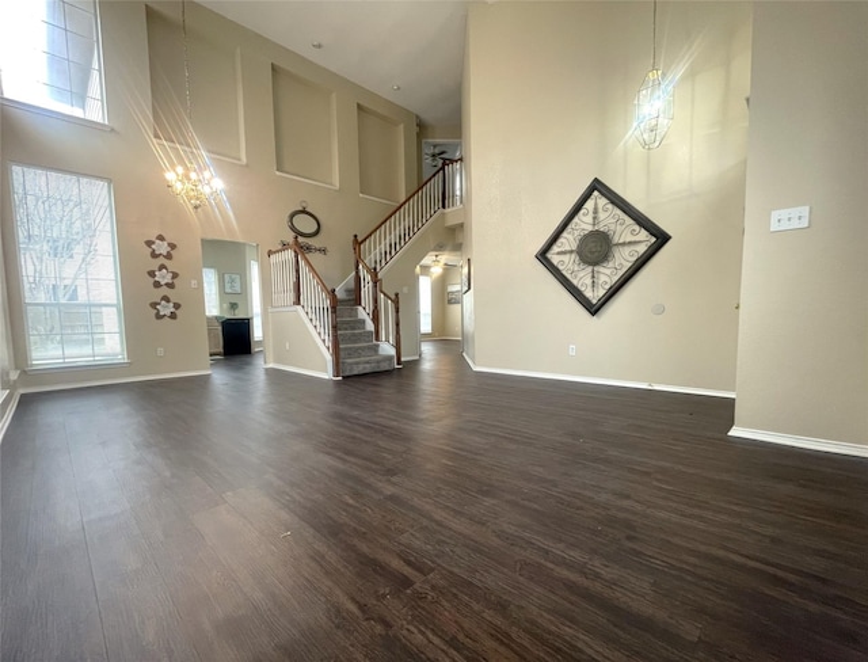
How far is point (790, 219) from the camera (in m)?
2.150
